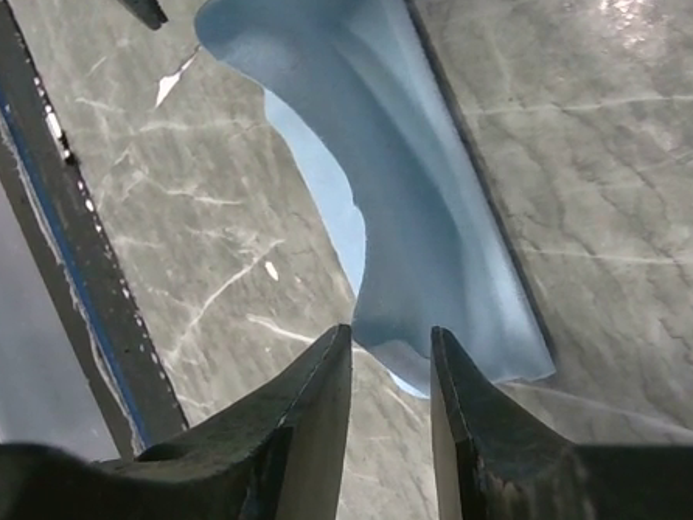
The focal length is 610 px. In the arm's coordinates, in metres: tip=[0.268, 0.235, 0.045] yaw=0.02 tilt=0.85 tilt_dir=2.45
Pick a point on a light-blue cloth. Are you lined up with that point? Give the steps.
Light-blue cloth: pixel (311, 24)
Going straight down, the gripper lands at: (386, 337)
Gap right in the image ≈ -0.045 m
Gap up in the image ≈ 0.072 m
Image right, in the arm's axes = (cos(yaw), sin(yaw)) = (cos(0.02), sin(0.02)) = (1.000, 0.020)
Image up, in the arm's axes = (-sin(yaw), cos(yaw)) = (-0.020, 1.000)
Move = gap right × image right + gap up × image up = -0.045 × (1.000, 0.020) + 0.072 × (-0.020, 1.000) = (-0.046, 0.071) m
Goal = tip + move = (0.268, 0.235) + (-0.046, 0.071) = (0.222, 0.306) m
Distance to move = √((-0.046)² + 0.071²) = 0.085 m
Lined up (within 0.02 m)? 0.085 ≥ 0.02, so no
